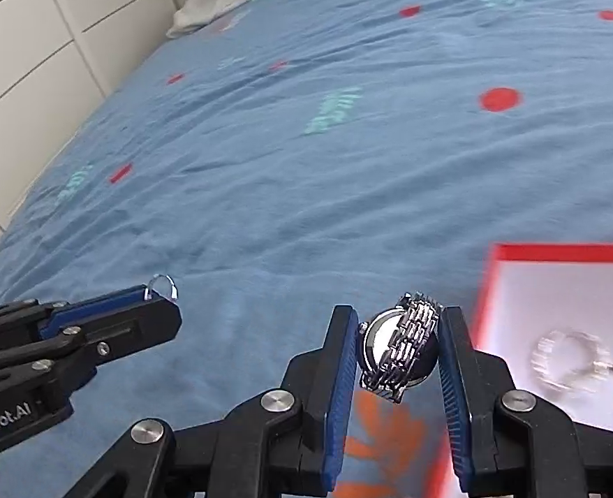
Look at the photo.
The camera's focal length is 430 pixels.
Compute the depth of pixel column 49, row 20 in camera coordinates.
Approx. 123.6 cm.
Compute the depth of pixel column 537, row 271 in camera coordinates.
Approx. 23.0 cm.
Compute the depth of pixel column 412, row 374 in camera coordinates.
Approx. 10.9 cm.
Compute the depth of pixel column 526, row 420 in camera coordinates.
Approx. 6.8 cm.
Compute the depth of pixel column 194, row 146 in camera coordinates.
Approx. 57.9 cm.
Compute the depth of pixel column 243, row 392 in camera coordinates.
Approx. 28.3 cm.
